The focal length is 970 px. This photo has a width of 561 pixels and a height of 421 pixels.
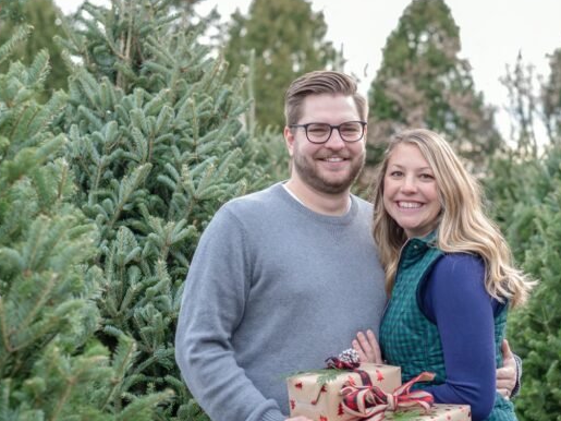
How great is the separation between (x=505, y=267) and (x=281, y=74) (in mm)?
25177

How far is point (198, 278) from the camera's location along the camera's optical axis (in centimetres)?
308

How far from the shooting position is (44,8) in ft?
80.7

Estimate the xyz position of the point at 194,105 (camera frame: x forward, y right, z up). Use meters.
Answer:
(4.50, -0.39, 0.47)

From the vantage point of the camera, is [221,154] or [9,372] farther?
[221,154]

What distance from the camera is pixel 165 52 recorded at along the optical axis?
4.88 m

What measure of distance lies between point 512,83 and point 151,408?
67.9ft

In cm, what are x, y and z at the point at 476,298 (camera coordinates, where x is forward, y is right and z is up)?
(293, 60, -27)

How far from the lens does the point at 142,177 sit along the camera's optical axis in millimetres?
4123

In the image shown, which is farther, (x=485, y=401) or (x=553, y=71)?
(x=553, y=71)

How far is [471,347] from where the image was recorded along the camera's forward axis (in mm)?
2893

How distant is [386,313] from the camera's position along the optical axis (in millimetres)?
3189

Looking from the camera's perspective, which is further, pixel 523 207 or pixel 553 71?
pixel 553 71

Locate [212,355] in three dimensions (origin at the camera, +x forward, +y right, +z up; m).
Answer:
(2.99, -0.21, -0.44)

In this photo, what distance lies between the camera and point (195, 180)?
423cm

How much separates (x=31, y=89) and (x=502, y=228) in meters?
8.28

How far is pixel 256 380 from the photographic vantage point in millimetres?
3062

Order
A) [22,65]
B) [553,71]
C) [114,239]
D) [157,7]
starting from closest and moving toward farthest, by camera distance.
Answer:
1. [22,65]
2. [114,239]
3. [157,7]
4. [553,71]

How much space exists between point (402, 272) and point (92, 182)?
160 cm

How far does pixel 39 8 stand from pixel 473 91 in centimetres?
1102

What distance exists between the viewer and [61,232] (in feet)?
7.39

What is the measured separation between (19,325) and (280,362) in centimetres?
115

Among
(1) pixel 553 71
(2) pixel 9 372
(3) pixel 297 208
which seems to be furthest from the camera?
(1) pixel 553 71
